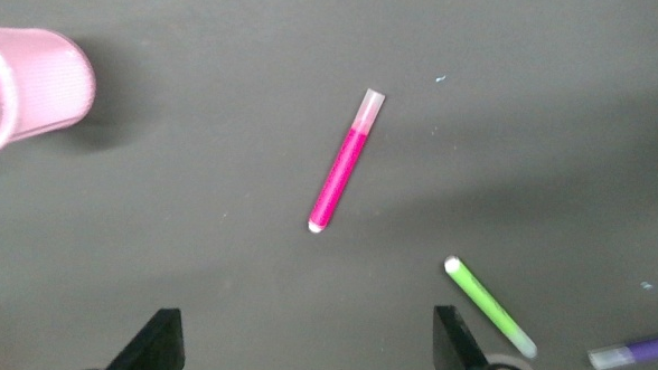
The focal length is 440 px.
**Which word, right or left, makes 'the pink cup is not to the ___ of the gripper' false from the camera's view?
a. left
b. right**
a. left

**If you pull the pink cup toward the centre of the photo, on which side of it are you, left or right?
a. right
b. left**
a. right

